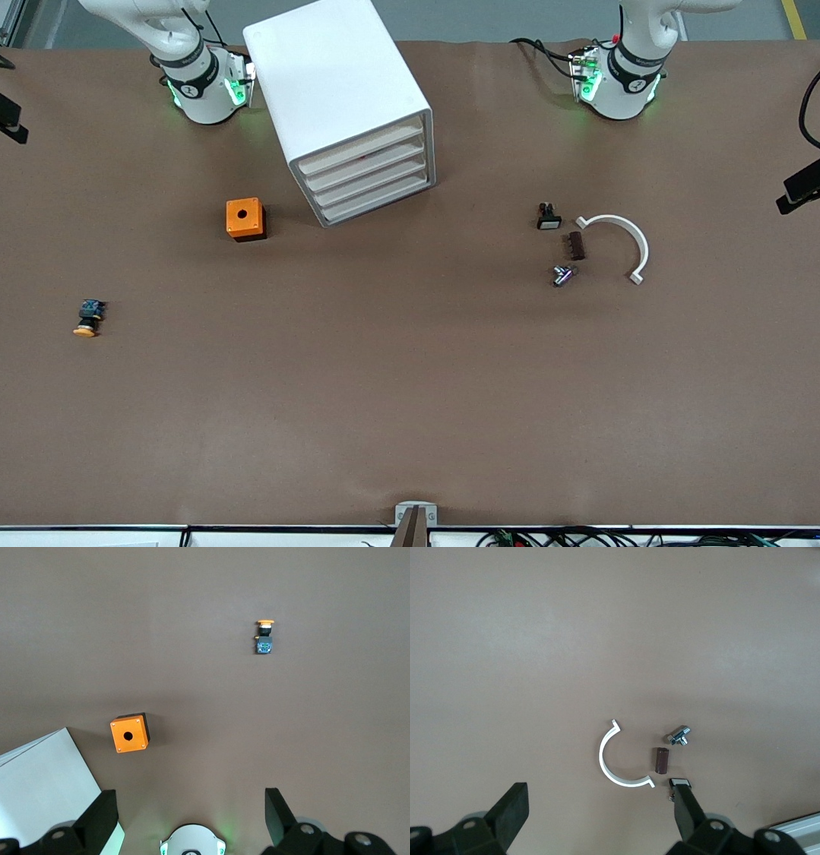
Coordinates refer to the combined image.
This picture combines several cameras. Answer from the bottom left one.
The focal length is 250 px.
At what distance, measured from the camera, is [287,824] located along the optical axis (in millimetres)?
113

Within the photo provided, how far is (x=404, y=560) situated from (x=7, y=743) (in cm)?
109.4

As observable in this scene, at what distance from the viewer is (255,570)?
1.945 ft

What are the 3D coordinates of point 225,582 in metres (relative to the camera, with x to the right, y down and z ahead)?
(0.048, -0.282, 0.597)

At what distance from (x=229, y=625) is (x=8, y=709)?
60.5 centimetres

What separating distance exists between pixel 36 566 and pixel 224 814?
31.10 inches

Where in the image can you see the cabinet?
(43, 792)

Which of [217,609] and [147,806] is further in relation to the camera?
[147,806]

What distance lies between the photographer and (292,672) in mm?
643

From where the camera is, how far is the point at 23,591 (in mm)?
593

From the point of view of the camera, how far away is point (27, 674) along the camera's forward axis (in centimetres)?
63.1

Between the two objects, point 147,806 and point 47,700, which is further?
point 147,806

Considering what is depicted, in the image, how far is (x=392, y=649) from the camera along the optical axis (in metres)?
0.64

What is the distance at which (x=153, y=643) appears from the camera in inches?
24.52

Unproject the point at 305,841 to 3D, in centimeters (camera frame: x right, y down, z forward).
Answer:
(3.9, 5.4, 9.6)

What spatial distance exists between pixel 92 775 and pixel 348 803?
0.73 m

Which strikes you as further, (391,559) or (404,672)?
(404,672)

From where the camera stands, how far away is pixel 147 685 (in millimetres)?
643
